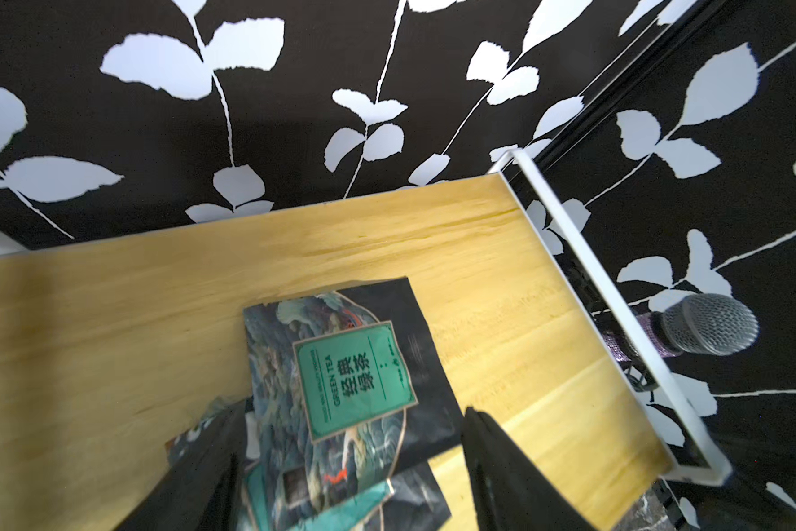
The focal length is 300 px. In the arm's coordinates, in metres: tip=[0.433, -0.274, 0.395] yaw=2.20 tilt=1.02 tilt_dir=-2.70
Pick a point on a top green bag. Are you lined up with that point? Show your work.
Top green bag: at (352, 379)
Spot straight below the gripper: (343, 428)
Error right in the picture ≈ 0.003 m
Error up in the picture ≈ 0.018 m
Picture right, in the arm's axes = (cos(yaw), sin(yaw)) = (cos(2.20), sin(2.20)) = (-0.589, 0.808)
Picture up, in the arm's axes = (-sin(yaw), cos(yaw)) = (-0.808, -0.589)
Move = error right * picture right + error up * picture up = 0.003 * (-0.589, 0.808) + 0.018 * (-0.808, -0.589) = (-0.016, -0.008) m
Goal = tip + move = (0.433, -0.274) + (-0.016, -0.008) = (0.417, -0.282) m
Length of the move = sqrt((-0.016)^2 + (-0.008)^2) = 0.018 m
Lined up (within 0.02 m)? 0.018 < 0.02, so yes
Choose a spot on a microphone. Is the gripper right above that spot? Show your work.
Microphone: at (708, 324)
Spot straight below the gripper: (343, 428)
Error right in the picture ≈ 0.322 m
Error up in the picture ≈ 0.076 m
Picture right, in the arm's axes = (cos(yaw), sin(yaw)) = (cos(2.20), sin(2.20)) = (-0.589, 0.808)
Picture up, in the arm's axes = (-sin(yaw), cos(yaw)) = (-0.808, -0.589)
Move = error right * picture right + error up * picture up = 0.322 * (-0.589, 0.808) + 0.076 * (-0.808, -0.589) = (-0.251, 0.215) m
Goal = tip + move = (0.433, -0.274) + (-0.251, 0.215) = (0.182, -0.059) m
Length of the move = sqrt((-0.251)^2 + 0.215^2) = 0.330 m
Lined up (within 0.02 m)? 0.330 >= 0.02, so no
